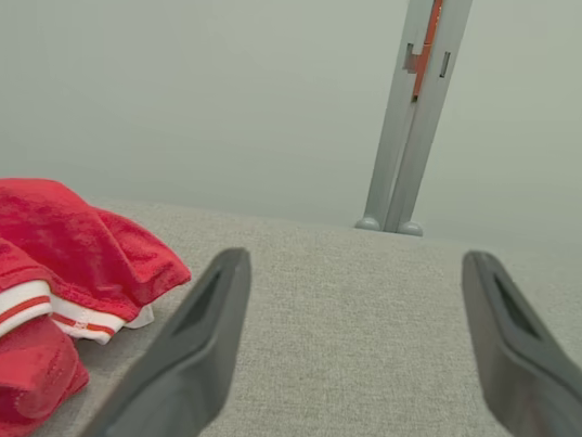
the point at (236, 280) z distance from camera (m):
0.096
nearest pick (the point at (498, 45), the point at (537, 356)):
point at (537, 356)
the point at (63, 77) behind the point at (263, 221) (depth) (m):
0.251
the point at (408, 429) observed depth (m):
0.273
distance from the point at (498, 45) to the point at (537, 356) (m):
0.725
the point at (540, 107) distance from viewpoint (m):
0.744
